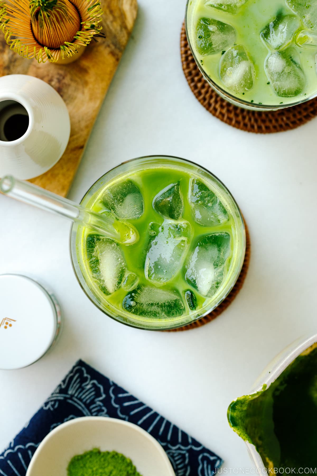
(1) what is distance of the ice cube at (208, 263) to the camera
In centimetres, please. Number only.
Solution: 26
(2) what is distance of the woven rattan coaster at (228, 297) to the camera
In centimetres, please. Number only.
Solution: 30
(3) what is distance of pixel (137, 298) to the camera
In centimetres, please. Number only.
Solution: 27
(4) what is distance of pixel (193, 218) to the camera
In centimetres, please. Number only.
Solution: 27
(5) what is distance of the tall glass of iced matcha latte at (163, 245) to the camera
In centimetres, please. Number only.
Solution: 27
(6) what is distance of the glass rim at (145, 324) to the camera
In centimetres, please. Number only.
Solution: 26
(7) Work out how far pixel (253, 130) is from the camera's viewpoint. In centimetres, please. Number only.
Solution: 30
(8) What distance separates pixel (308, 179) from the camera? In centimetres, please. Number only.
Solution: 30
